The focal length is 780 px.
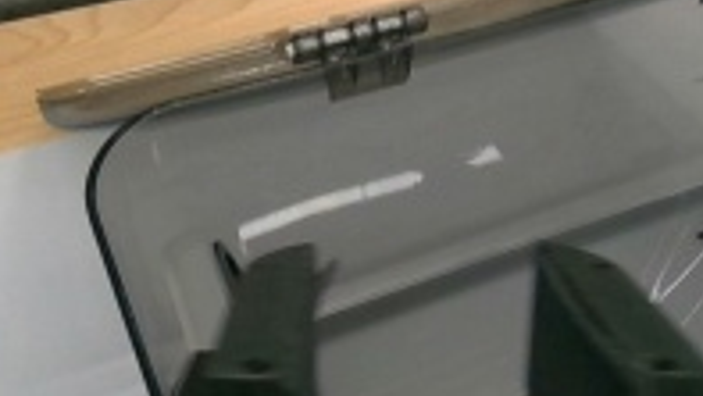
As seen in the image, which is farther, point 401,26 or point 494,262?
point 494,262

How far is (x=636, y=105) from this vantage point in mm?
233

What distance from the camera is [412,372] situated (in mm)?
225

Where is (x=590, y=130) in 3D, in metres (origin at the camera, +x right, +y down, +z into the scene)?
(0.072, -0.020, 0.235)

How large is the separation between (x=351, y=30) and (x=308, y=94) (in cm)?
1.6

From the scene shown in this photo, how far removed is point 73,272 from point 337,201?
0.093m

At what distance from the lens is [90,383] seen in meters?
0.215

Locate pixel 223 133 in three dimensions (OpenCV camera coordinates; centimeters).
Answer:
(-2.6, -1.3, 15.9)

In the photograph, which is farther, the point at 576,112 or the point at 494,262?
the point at 494,262

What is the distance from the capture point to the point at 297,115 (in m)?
0.167

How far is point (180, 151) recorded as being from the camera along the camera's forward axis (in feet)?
0.512

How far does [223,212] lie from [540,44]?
8.6cm

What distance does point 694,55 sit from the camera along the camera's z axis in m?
0.222

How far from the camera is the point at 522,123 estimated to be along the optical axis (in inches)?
8.41

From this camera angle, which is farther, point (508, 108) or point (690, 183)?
point (690, 183)

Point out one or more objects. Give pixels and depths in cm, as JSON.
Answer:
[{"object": "metal hinges", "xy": [358, 41], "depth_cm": 16.5}]

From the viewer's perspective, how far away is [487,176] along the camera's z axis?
22.9 cm

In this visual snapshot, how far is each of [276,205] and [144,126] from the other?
5.2 centimetres
